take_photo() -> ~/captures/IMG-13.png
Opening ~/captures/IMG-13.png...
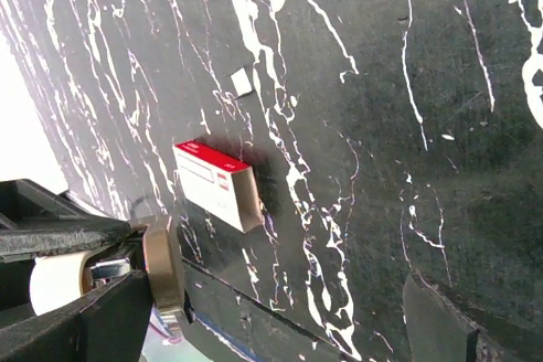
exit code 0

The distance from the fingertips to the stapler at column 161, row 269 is 3.5 centimetres.
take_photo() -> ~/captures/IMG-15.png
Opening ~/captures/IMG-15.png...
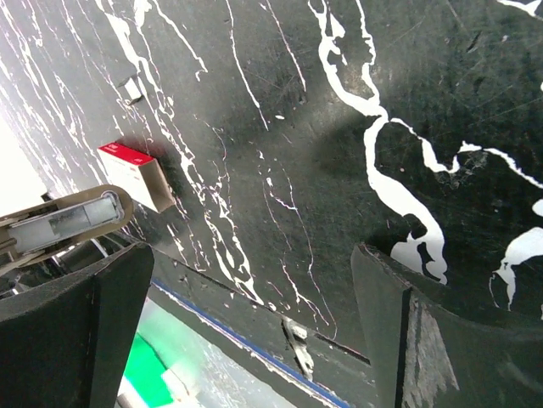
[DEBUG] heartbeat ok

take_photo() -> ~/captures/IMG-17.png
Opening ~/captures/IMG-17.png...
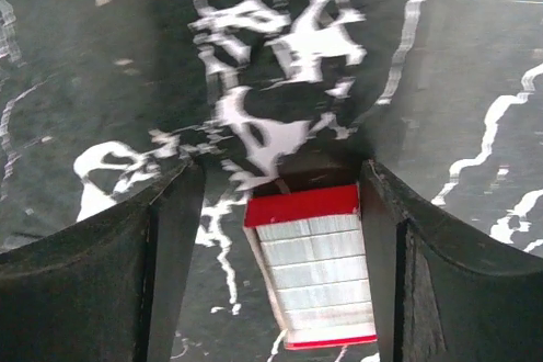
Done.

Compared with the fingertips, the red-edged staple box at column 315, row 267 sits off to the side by 1.2 centimetres to the right.
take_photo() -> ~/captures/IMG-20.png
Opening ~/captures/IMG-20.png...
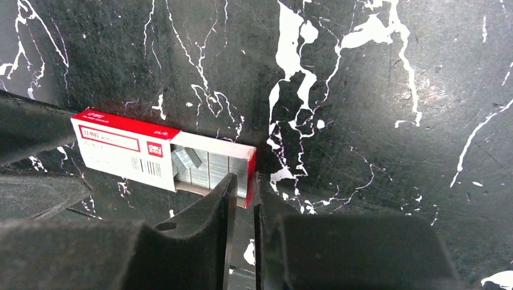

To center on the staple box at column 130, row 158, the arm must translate left.
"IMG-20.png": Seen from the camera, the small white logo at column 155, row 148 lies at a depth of 15.1 centimetres.
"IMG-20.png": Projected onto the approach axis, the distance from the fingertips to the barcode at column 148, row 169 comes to 1.1 centimetres.
